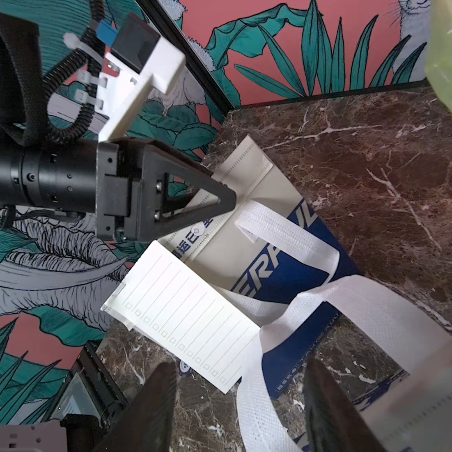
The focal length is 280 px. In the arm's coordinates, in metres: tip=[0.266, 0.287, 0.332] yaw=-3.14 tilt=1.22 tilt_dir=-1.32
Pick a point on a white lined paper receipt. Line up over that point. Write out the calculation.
White lined paper receipt: pixel (182, 322)
Going straight down, the gripper lands at: (398, 426)
Offset right in the image ≈ -0.123 m
Offset up in the image ≈ 0.063 m
Image right, in the arm's axes = (cos(yaw), sin(yaw)) = (cos(-3.14), sin(-3.14)) = (-1.000, -0.002)
Image up, in the arm's axes = (-sin(yaw), cos(yaw)) = (0.002, -1.000)
Move = offset right * image right + offset up * image up = -0.123 * (-1.000, -0.002) + 0.063 * (0.002, -1.000) = (0.123, -0.063) m
Target = tip + move = (0.266, 0.287) + (0.123, -0.063) = (0.389, 0.224) m
Length of the move = sqrt(0.123^2 + (-0.063)^2) = 0.138 m
Already lined up (within 0.02 m)? 0.138 >= 0.02, so no
